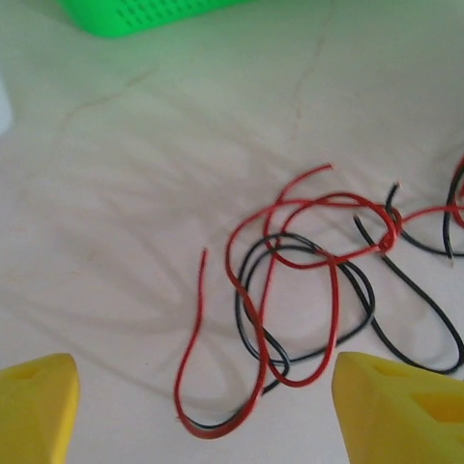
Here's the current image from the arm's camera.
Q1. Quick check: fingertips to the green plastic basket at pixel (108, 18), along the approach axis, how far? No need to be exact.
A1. Around 22 cm to go.

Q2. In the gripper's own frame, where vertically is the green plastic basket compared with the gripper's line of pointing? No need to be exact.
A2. 9 cm up in the wrist view.

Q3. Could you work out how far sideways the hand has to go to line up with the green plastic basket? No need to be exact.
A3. Roughly 6 cm left for the green plastic basket.

